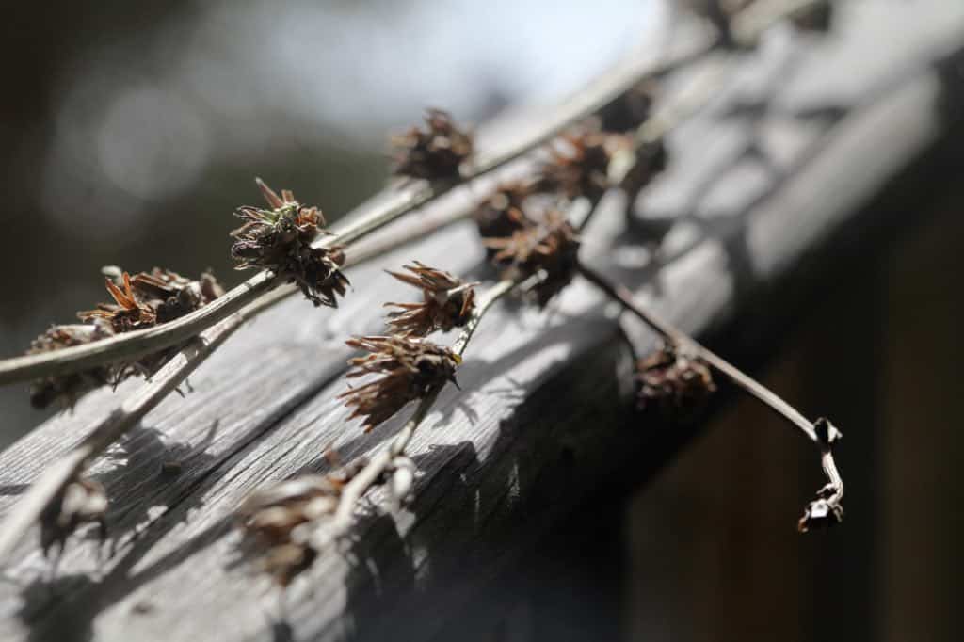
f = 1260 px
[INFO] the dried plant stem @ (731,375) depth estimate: 0.184 m
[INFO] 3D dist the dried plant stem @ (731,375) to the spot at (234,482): 0.073 m
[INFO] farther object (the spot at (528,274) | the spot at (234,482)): the spot at (528,274)
